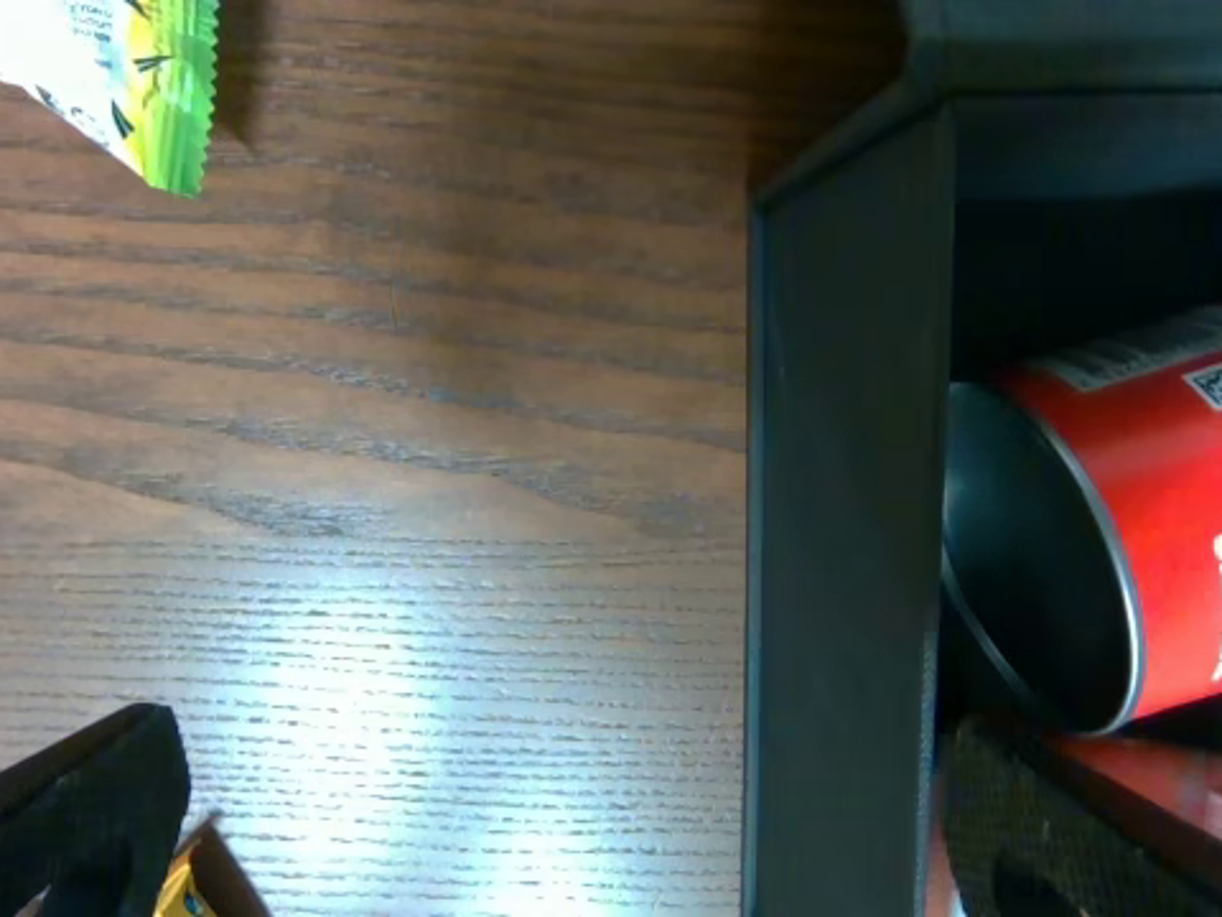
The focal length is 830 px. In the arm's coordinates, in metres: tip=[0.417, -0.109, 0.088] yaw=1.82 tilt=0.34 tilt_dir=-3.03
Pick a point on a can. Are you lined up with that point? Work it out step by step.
Can: pixel (1154, 480)
Going straight down, the gripper lands at: (534, 553)
Gap right in the image ≈ 0.095 m
Gap up in the image ≈ 0.027 m
Image right, in the arm's axes = (cos(yaw), sin(yaw)) = (cos(1.82), sin(1.82)) = (-0.247, 0.969)
Image up, in the arm's axes = (-sin(yaw), cos(yaw)) = (-0.969, -0.247)
Move = gap right * image right + gap up * image up = 0.095 * (-0.247, 0.969) + 0.027 * (-0.969, -0.247) = (-0.050, 0.085) m
Target = tip + move = (0.417, -0.109) + (-0.050, 0.085) = (0.367, -0.024) m
Distance to move = sqrt((-0.050)^2 + 0.085^2) = 0.099 m
Lined up (within 0.02 m)? 0.099 >= 0.02, so no
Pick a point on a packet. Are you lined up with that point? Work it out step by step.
Packet: pixel (113, 59)
Going straight down, the gripper lands at: (534, 553)
Gap right in the image ≈ -0.075 m
Gap up in the image ≈ 0.095 m
Image right, in the arm's axes = (cos(yaw), sin(yaw)) = (cos(1.82), sin(1.82)) = (-0.247, 0.969)
Image up, in the arm's axes = (-sin(yaw), cos(yaw)) = (-0.969, -0.247)
Move = gap right * image right + gap up * image up = -0.075 * (-0.247, 0.969) + 0.095 * (-0.969, -0.247) = (-0.074, -0.096) m
Target = tip + move = (0.417, -0.109) + (-0.074, -0.096) = (0.343, -0.205) m
Distance to move = sqrt((-0.074)^2 + (-0.096)^2) = 0.121 m
Lined up (within 0.02 m)? 0.121 >= 0.02, so no
